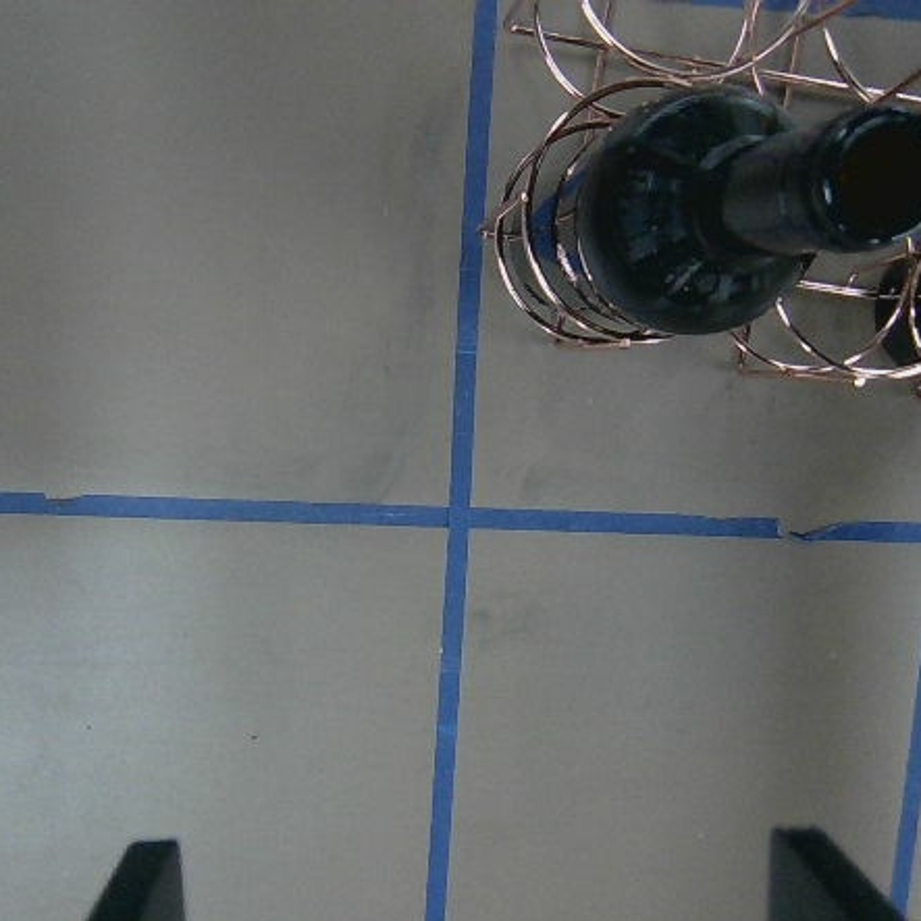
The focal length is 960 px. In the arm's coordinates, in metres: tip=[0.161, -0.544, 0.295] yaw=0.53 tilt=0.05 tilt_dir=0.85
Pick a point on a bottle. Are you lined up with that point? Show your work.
Bottle: at (705, 206)
Where the gripper would land: (394, 576)
Offset right in the picture: about 0.074 m
Offset up in the picture: about 0.127 m
Picture right, in the arm's axes = (cos(yaw), sin(yaw)) = (cos(0.53), sin(0.53)) = (0.863, 0.506)
Picture up, in the arm's axes = (-sin(yaw), cos(yaw)) = (-0.506, 0.863)
Move = offset right * picture right + offset up * picture up = 0.074 * (0.863, 0.506) + 0.127 * (-0.506, 0.863) = (0.000, 0.147) m
Target = tip + move = (0.161, -0.544) + (0.000, 0.147) = (0.161, -0.397) m
Length of the move = sqrt(0.000^2 + 0.147^2) = 0.147 m
Lined up (within 0.02 m)? 0.147 >= 0.02, so no
